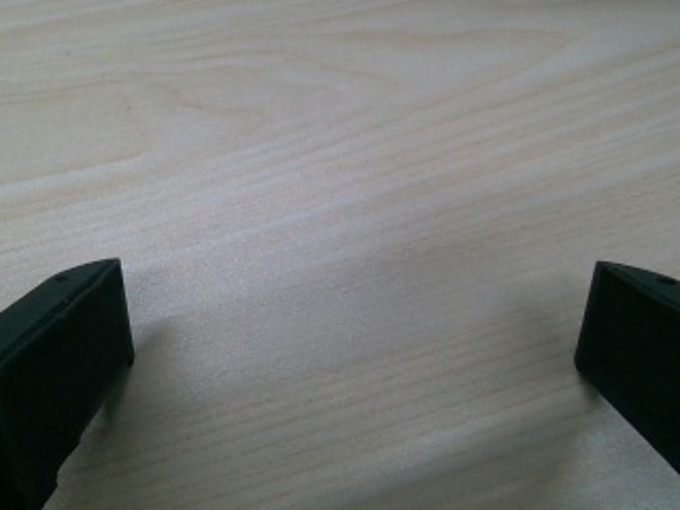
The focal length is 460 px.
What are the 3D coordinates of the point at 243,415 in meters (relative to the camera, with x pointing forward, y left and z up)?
(0.095, 0.020, -0.033)

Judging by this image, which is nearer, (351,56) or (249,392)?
(249,392)

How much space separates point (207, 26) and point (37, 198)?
0.075 m

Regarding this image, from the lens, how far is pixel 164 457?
0.296 feet

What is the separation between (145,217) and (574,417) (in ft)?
0.355

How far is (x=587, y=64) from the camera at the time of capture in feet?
0.474

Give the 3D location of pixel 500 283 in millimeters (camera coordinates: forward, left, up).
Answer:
(111, -38, -7)

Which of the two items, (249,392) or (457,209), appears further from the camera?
(457,209)

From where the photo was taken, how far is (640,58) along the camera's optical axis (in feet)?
0.483

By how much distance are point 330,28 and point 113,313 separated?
0.369ft

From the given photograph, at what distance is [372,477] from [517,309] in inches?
1.95

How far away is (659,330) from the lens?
73 mm

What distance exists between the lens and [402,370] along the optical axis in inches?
3.97

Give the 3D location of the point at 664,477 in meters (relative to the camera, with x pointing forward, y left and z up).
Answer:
(0.095, -0.064, -0.044)

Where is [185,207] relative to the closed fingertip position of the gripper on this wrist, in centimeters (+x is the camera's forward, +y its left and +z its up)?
(0.1, 4.2, 2.0)

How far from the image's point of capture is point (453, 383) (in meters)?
0.100

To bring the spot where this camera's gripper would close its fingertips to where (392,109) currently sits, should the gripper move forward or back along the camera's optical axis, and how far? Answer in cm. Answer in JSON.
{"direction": "forward", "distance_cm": 1.9}

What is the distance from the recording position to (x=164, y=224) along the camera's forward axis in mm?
113

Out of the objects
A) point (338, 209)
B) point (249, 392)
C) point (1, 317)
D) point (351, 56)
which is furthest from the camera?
point (351, 56)

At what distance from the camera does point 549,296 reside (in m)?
0.111

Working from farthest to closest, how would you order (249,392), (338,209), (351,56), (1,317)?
1. (351,56)
2. (338,209)
3. (249,392)
4. (1,317)

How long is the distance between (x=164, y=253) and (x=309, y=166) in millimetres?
43

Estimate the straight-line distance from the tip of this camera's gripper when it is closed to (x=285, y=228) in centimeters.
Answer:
2.2

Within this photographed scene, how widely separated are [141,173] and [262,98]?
40 millimetres

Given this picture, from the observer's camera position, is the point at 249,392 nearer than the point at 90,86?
Yes

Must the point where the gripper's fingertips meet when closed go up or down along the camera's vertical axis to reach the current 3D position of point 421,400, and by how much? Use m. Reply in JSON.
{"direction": "down", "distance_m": 0.023}

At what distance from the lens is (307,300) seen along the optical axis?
10.6 cm
